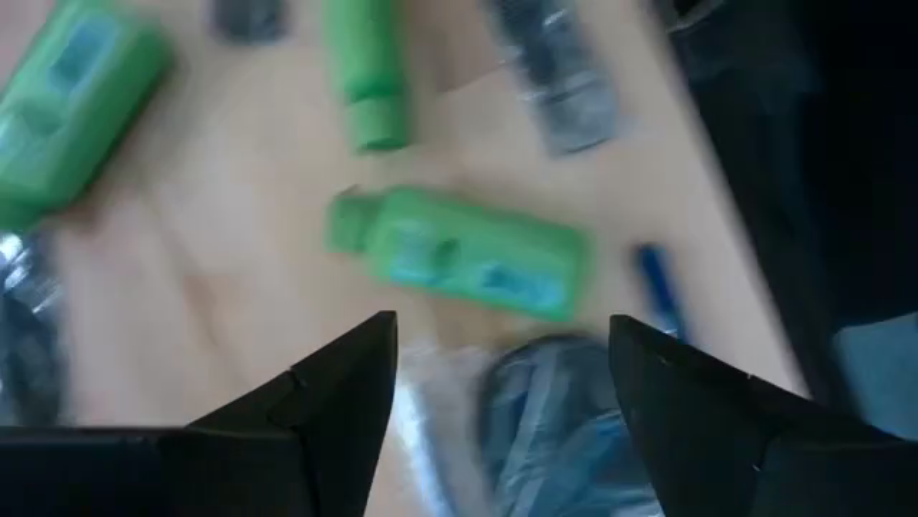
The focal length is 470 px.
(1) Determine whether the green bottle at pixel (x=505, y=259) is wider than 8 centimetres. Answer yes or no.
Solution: No.
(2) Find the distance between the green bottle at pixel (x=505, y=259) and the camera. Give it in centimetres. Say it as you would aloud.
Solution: Seventeen centimetres.
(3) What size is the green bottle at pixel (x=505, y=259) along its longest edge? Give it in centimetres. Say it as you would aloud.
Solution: Ten centimetres.
